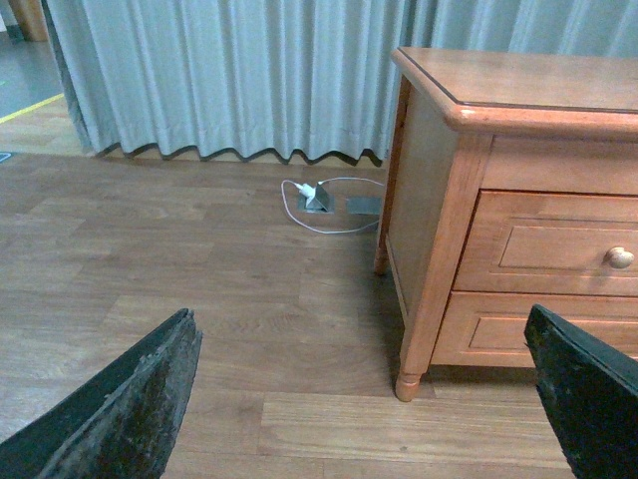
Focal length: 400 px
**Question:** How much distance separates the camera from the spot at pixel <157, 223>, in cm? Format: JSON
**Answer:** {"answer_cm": 116.7}

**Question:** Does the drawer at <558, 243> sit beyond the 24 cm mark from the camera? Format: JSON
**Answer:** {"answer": true}

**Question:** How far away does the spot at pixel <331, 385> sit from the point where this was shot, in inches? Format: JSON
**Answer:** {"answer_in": 28.3}

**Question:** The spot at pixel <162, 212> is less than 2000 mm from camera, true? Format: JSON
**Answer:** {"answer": true}

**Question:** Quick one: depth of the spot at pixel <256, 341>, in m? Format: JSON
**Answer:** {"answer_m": 0.807}

